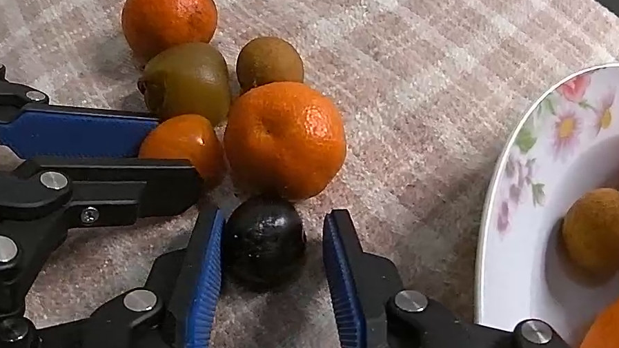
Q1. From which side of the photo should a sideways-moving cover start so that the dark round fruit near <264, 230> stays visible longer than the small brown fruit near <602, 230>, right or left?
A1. Right.

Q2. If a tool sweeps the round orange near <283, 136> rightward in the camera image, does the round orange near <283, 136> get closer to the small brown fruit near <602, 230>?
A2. Yes.

